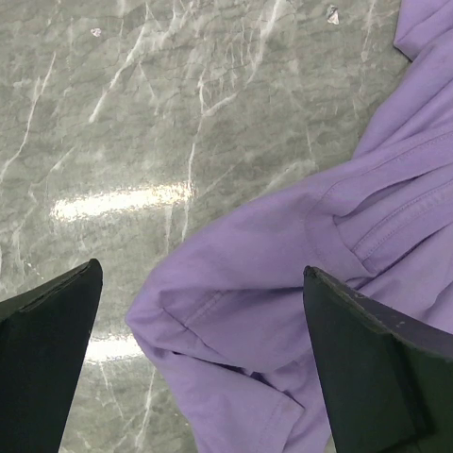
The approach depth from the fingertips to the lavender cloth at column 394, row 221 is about 79 millimeters.
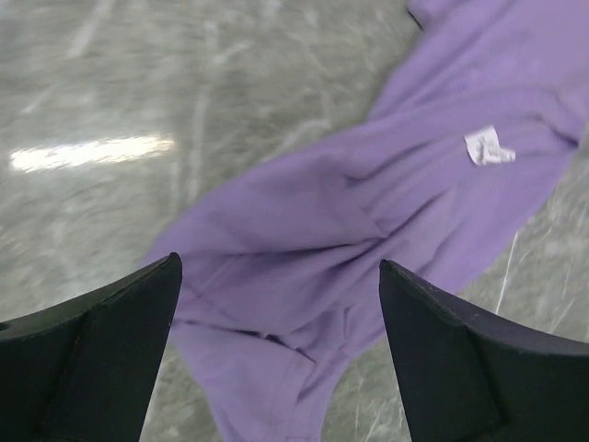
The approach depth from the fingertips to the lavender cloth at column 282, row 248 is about 55 millimeters.
